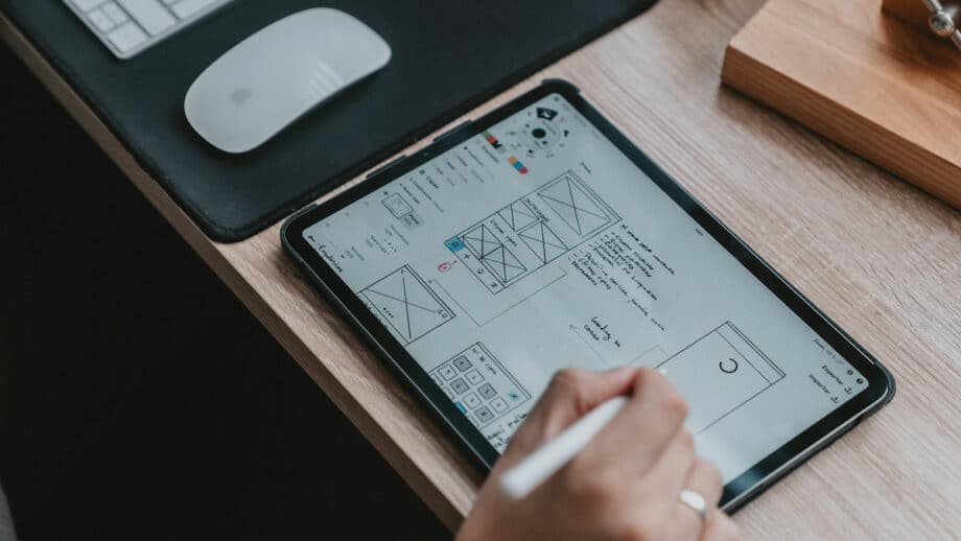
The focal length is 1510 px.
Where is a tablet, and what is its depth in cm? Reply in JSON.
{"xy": [579, 289], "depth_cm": 73.1}
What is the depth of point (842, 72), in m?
0.791
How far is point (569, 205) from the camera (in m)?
0.761
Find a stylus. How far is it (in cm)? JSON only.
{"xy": [558, 450], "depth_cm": 58.8}
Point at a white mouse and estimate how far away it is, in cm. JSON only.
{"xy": [280, 76], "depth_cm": 79.8}
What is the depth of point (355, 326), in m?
0.723
